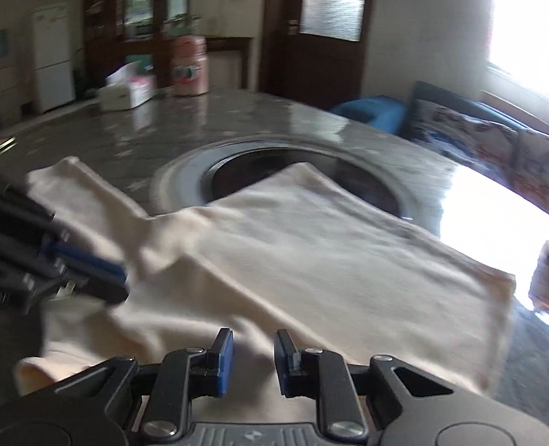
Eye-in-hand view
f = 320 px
How far from the camera would you say the tissue box at (127, 91) is? [cm] Answer in JSON. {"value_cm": 57.5}
What's the z-distance of the spot at (194, 110) from the camera? [cm] Answer in JSON. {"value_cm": 59.8}
Estimate how far from the lens the pink jar at (190, 66) is. [cm] Answer in JSON. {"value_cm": 66.6}
How far off is the pink jar at (190, 66) from the tissue box at (127, 91)? [cm] Answer in JSON. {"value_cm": 16.7}
